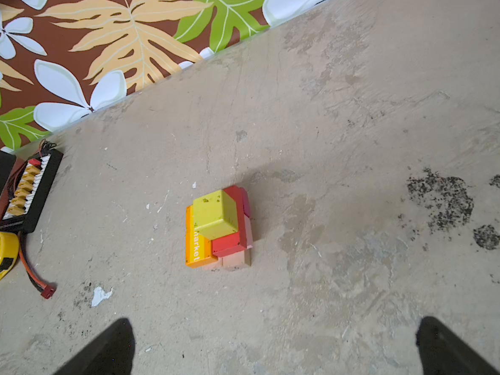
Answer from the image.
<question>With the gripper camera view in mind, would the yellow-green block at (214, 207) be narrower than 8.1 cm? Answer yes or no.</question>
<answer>Yes.</answer>
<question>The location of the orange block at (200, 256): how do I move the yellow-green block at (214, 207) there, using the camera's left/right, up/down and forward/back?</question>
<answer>1.7 cm to the left, 4.5 cm down and 1.8 cm forward.</answer>
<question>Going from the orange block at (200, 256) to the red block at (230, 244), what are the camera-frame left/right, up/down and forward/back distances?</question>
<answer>3.0 cm to the right, 1.2 cm up and 0.6 cm back.</answer>
